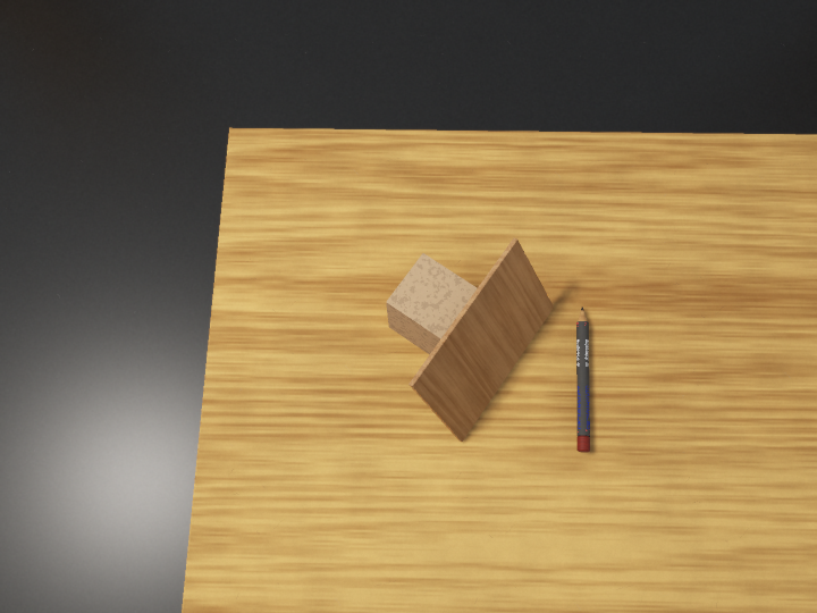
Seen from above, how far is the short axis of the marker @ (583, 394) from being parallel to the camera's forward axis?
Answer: 87°
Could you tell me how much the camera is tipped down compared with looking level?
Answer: 72°
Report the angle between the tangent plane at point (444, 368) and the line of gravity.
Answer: 31°
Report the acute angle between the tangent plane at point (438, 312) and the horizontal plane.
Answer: 0°
